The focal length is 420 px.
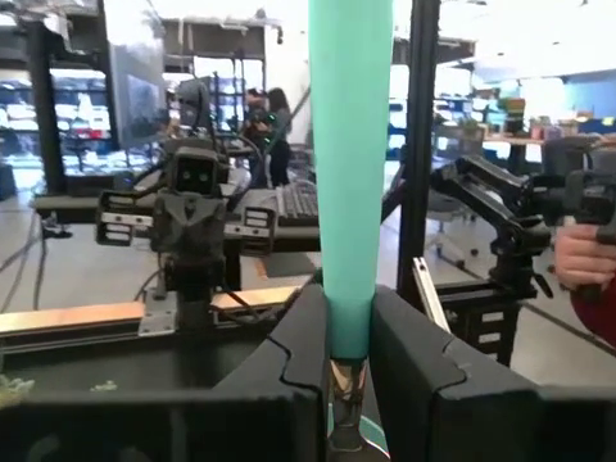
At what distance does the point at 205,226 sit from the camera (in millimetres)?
428

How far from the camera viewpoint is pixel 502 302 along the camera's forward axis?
0.775 meters

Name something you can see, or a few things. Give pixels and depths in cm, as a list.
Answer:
- teal handle [345, 344]: 9.5 cm
- teal-handled spoon [349, 154]: 7.4 cm

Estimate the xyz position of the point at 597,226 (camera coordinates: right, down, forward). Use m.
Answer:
(0.428, -0.006, 0.605)

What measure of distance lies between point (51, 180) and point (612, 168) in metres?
1.162

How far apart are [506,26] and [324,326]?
540.9 centimetres

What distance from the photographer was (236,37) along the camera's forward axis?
4.470m

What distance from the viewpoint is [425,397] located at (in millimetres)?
65

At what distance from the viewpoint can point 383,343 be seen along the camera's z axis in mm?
85

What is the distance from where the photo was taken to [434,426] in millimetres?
62

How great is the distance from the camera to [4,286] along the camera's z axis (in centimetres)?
295.5

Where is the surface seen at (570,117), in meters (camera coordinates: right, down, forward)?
(2.690, -1.164, 4.212)

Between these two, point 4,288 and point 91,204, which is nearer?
point 91,204

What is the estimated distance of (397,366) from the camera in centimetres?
7.8

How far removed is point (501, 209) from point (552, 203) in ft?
0.366

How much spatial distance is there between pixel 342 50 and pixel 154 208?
399 mm

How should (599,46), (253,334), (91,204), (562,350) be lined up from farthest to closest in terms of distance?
(599,46) → (562,350) → (91,204) → (253,334)

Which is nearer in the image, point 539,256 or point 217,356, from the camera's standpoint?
point 217,356
